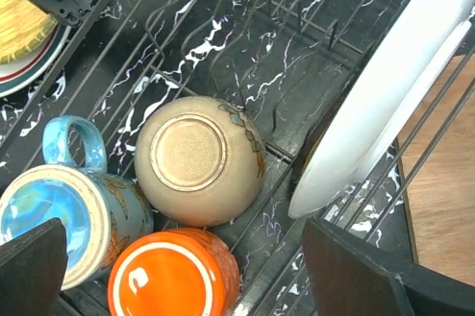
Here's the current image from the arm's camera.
If a vertical crop line were drawn between the blue mug at (84,196) and the orange mug at (174,282), which side, right or left, should you keep to retain the orange mug at (174,282)?
right
Tearing strips off a print of this image starting at its top, which of the orange mug at (174,282) or the blue mug at (84,196) is torn away first?
the blue mug
Which way should the camera pan to push the blue mug at (84,196) out of the frame as quickly as possible: left or right?
right
